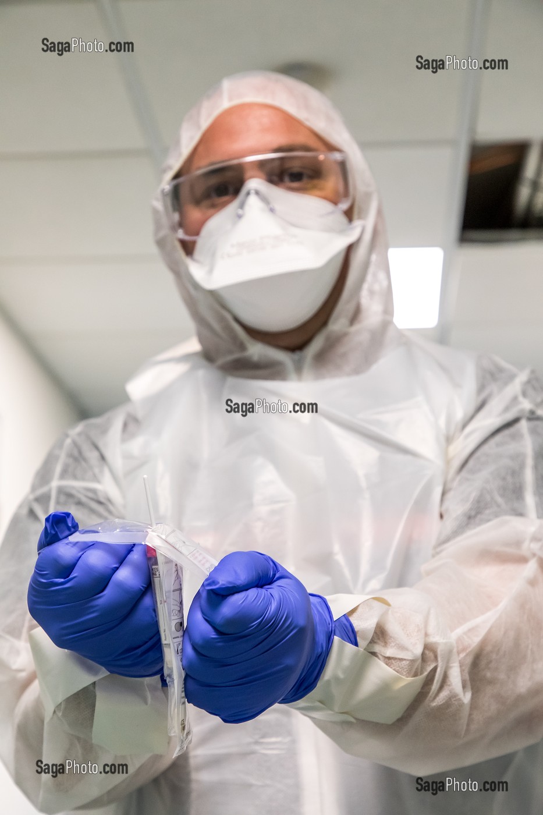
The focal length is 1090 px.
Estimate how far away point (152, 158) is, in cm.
125.8
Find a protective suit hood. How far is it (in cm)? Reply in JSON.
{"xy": [365, 264], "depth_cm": 95.5}
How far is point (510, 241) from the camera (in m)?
1.42
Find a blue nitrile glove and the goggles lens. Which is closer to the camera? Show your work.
Blue nitrile glove: at (254, 638), depth ≈ 64.0 cm
Goggles lens: at (236, 172), depth ≈ 95.7 cm
Comparison: 64.0 < 95.7
Closer: blue nitrile glove
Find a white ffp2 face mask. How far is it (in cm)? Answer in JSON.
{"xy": [272, 255], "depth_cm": 90.1}
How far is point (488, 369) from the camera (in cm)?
91.0
